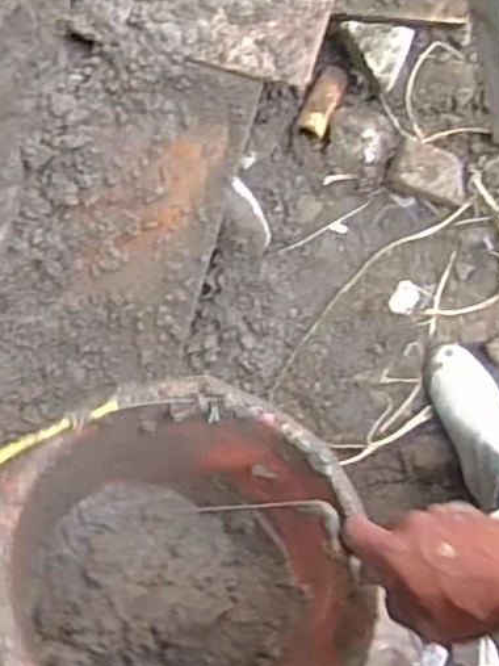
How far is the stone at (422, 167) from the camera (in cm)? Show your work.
Opposite edges: (391, 163), (465, 190)
True size ≈ 12.6 cm
Size in pixels = √((465 − 391)² + (190 − 163)²) = 79 px
Focal length ≈ 760 px
Depth = focal length × true size / size in pixels = 760 × 12.6 / 79 = 121.2 cm
